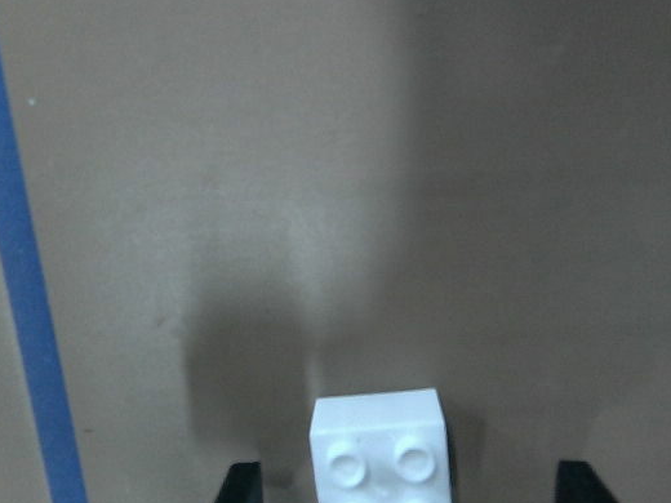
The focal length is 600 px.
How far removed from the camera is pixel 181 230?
0.16 meters

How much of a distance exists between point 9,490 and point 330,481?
0.311 ft

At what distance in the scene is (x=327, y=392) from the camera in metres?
0.16

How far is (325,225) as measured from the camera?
0.15 metres

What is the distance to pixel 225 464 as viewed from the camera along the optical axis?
0.549ft

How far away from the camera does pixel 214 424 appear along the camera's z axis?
165 mm

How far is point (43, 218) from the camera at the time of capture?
0.515ft

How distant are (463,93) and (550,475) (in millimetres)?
106

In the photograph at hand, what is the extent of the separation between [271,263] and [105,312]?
0.05 m

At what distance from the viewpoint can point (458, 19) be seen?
14.2 cm

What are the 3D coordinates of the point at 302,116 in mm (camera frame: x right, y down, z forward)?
(-8, -33, 149)

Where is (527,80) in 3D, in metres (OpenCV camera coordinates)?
(0.046, -0.041, 0.144)

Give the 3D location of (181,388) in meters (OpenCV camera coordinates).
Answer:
(-0.042, 0.037, 0.164)

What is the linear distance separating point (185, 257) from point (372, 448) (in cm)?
6.8

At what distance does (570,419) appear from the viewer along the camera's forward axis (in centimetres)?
15.9

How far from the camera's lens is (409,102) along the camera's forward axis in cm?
14.6

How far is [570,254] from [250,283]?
8.3 cm

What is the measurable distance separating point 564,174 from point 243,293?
0.287 ft
